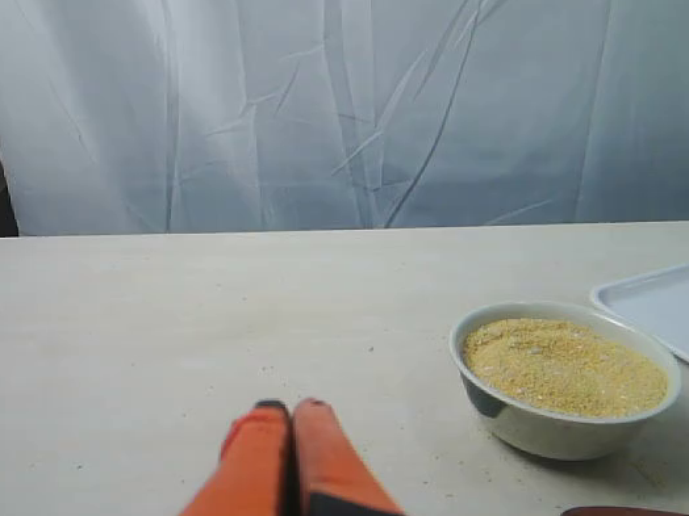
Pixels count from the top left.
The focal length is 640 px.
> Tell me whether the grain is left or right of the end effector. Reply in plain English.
Pretty sure it's right.
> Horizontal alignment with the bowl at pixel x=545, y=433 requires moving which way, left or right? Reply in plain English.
Should be right.
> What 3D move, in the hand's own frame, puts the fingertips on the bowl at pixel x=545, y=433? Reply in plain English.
The gripper should go 0.140 m to the right, 0.136 m down and 0.204 m forward.
